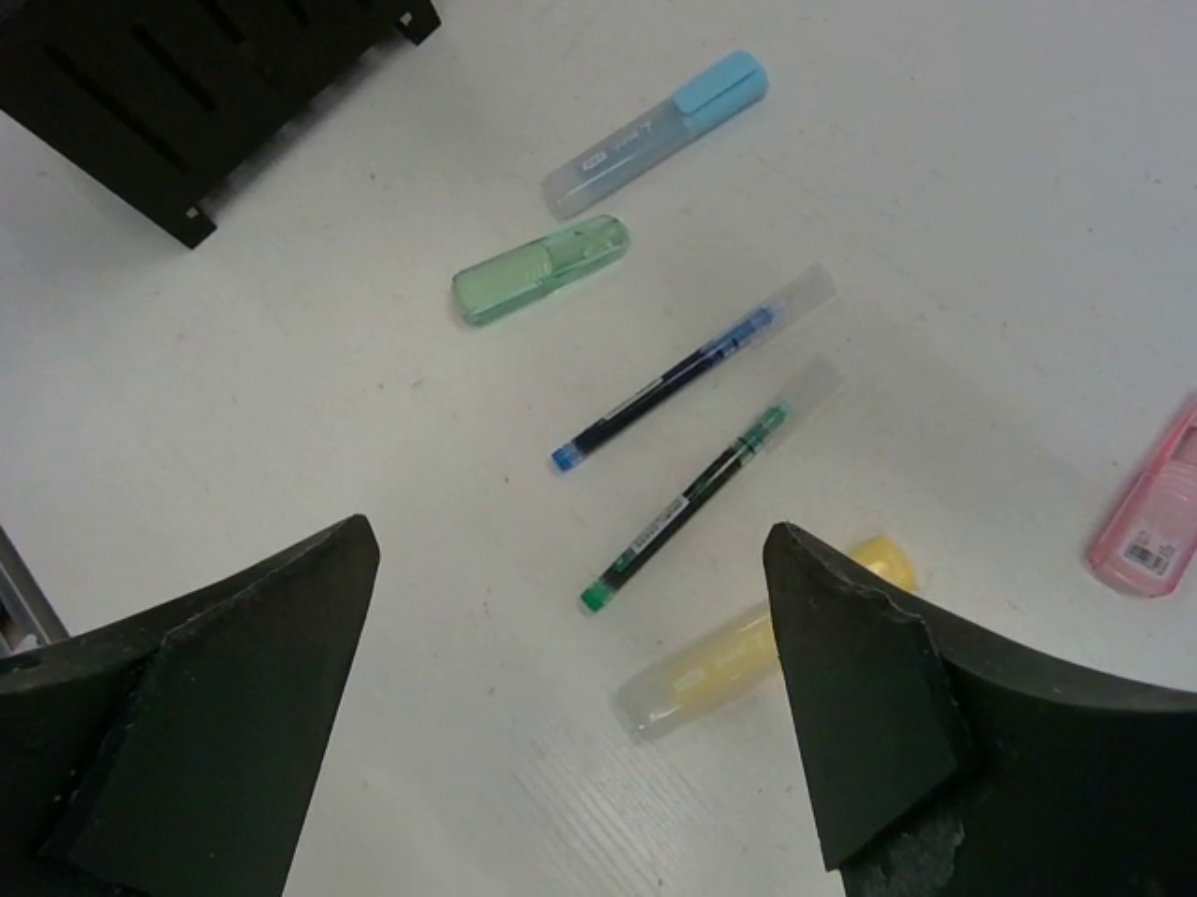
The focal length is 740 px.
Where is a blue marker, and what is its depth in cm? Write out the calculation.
Location: (655, 131)
Edges: (549, 207), (762, 65)
Apparent span = sqrt((762 - 549)**2 + (207 - 65)**2) = 256 px
True span ~ 11.9 cm
Depth = focal length * true span / apparent span = 740 * 11.9 / 256 = 34.4 cm
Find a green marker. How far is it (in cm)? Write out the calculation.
Location: (539, 271)
Edges: (455, 306), (627, 229)
Apparent span = sqrt((627 - 455)**2 + (306 - 229)**2) = 188 px
True span ~ 8.7 cm
Depth = focal length * true span / apparent span = 740 * 8.7 / 188 = 34.2 cm
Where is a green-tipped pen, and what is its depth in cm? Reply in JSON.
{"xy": [692, 494], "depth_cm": 29.9}
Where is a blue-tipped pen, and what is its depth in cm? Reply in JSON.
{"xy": [683, 367], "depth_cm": 31.4}
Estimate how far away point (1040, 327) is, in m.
0.295
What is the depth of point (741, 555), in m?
0.295
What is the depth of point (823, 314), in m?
0.315
